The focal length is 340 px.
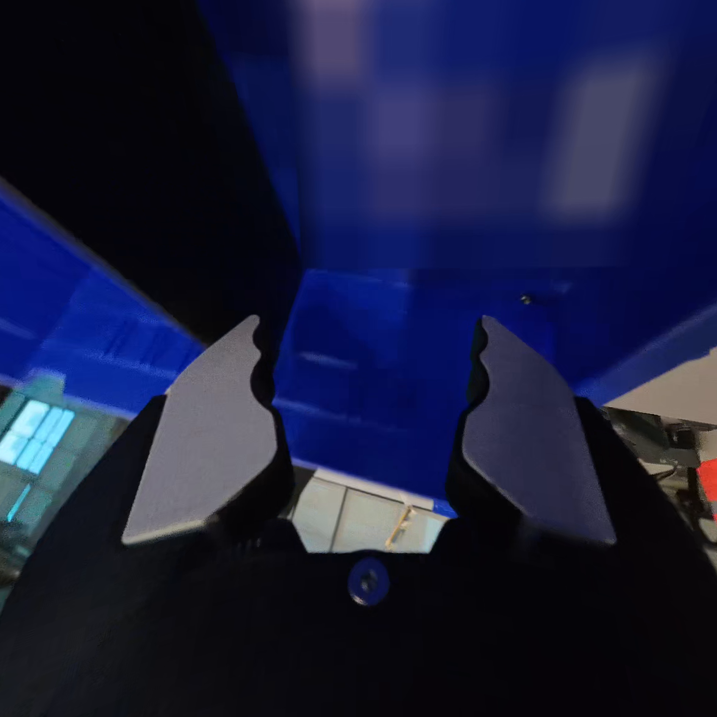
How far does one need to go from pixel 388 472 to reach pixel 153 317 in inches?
5.80

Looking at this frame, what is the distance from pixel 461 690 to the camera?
4.1cm

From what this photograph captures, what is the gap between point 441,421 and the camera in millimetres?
155

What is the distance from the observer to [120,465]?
73mm

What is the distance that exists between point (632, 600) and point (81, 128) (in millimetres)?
128

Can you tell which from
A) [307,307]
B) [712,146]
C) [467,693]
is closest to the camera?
[467,693]

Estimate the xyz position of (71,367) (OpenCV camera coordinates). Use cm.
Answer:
(-14.8, 0.4, 18.4)

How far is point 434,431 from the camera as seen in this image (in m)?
0.154

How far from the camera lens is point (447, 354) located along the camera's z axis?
6.44 inches

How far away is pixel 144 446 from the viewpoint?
0.250ft

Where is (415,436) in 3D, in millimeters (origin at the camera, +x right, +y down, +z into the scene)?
(26, 34, 154)

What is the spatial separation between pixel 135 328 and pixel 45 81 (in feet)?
0.467

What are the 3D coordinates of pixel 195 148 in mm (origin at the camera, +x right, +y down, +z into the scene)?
(-47, -61, 98)

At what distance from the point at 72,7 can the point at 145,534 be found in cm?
9.7

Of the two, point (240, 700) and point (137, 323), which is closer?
point (240, 700)

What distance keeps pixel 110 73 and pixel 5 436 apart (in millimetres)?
6816

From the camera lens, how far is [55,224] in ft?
0.225

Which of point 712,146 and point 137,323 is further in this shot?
point 137,323

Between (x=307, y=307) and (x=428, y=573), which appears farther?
(x=307, y=307)

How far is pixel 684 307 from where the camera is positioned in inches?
3.19

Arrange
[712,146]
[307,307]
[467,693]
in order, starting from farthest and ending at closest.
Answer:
[307,307], [712,146], [467,693]

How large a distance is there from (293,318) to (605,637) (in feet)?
0.530

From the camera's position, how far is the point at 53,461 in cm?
525.9
